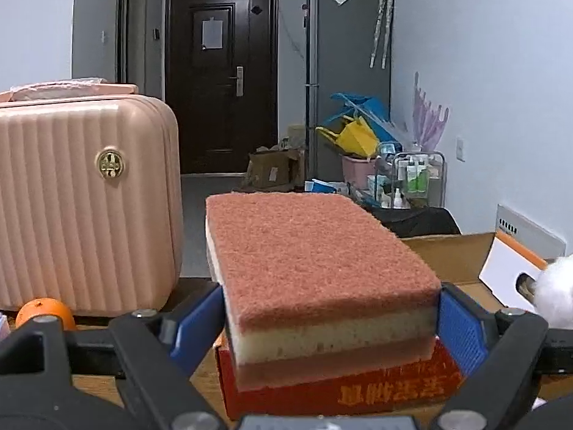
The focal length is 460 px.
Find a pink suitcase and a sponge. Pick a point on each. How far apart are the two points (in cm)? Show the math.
Pink suitcase: pixel (52, 196), depth: about 39.2 cm
Sponge: pixel (327, 295), depth: about 12.9 cm
Offset across the image: about 27.4 cm
Depth offset = 39.2 - 12.9 = 26.3 cm
Straight-line distance = sqrt(offset across the image^2 + depth offset^2) = sqrt(27.4^2 + 26.3^2) = 38.0 cm
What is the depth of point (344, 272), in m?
0.142
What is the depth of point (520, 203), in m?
1.401
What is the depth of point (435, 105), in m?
2.181
